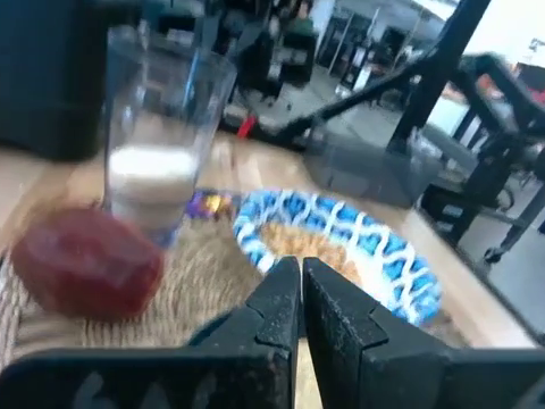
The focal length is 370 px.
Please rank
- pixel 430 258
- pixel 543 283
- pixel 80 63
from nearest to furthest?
pixel 80 63, pixel 430 258, pixel 543 283

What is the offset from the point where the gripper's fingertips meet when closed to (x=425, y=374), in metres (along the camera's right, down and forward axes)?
(0.008, -0.002, -0.070)

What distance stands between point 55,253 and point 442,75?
659 millimetres

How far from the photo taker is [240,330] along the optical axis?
63 mm

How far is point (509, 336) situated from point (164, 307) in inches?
13.27

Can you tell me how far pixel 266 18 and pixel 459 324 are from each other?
0.38 metres

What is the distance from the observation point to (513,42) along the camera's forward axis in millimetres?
3548

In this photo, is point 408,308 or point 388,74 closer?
point 408,308

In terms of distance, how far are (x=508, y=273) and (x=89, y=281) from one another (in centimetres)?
319.1

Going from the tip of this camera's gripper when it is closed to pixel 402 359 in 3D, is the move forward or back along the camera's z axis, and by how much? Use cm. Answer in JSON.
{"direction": "back", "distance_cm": 6.4}

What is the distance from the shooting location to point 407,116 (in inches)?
26.70

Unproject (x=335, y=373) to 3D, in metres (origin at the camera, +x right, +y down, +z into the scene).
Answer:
(0.013, 0.034, 0.073)

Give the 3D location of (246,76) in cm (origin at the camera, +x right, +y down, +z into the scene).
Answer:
(-3.0, -14.8, 42.7)

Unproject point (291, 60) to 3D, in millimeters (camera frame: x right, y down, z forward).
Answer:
(22, -167, 430)

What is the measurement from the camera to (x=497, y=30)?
348.3cm

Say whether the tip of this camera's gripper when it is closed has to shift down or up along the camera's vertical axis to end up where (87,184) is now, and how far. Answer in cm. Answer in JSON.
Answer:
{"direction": "up", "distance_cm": 3.9}

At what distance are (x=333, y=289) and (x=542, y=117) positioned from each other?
819mm

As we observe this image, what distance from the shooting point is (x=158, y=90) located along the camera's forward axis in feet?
0.72

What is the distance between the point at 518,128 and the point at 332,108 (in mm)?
395

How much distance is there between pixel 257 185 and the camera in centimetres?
47.3

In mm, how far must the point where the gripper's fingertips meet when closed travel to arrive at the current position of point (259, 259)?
149

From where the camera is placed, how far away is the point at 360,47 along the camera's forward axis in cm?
471.8

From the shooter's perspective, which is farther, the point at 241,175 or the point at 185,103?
the point at 241,175

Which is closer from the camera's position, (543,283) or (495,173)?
(495,173)

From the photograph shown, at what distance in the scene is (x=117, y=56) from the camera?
0.22 metres

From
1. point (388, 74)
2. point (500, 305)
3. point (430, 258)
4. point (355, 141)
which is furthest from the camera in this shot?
point (388, 74)

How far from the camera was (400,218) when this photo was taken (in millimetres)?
546
